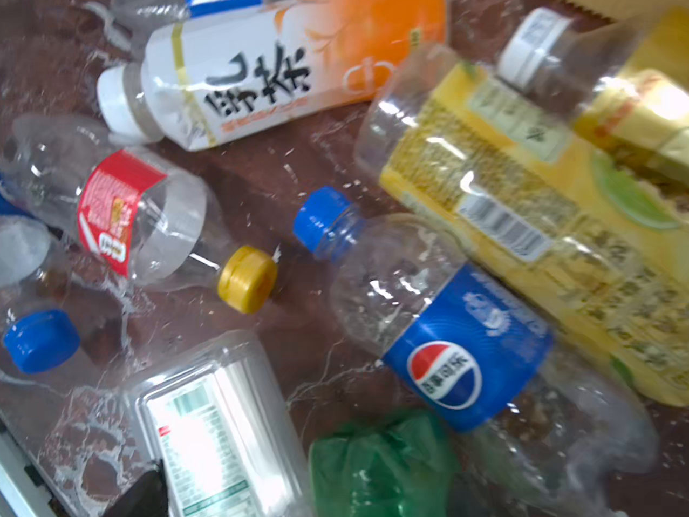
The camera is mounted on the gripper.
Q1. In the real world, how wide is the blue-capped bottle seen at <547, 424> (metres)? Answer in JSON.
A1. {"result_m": 0.052}

